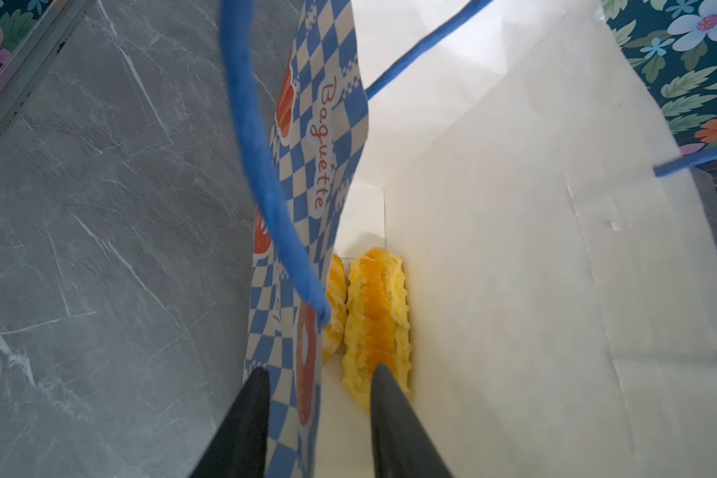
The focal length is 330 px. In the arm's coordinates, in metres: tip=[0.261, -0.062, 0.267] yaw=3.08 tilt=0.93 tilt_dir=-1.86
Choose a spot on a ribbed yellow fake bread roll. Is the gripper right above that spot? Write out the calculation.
Ribbed yellow fake bread roll: pixel (376, 326)
Going straight down, the gripper lands at: (321, 386)
Error right in the picture ≈ 0.103 m
Error up in the picture ≈ 0.029 m
Picture right, in the arm's axes = (cos(yaw), sin(yaw)) = (cos(3.08), sin(3.08)) = (-0.998, 0.062)
Picture up, in the arm's axes = (-sin(yaw), cos(yaw)) = (-0.062, -0.998)
Move = error right × picture right + error up × picture up = 0.103 × (-0.998, 0.062) + 0.029 × (-0.062, -0.998) = (-0.105, -0.023) m
New position = tip + move = (0.261, -0.062) + (-0.105, -0.023) = (0.156, -0.085) m
Distance to move = √((-0.105)² + (-0.023)²) = 0.107 m
Lined up (within 0.02 m)? 0.107 ≥ 0.02, so no
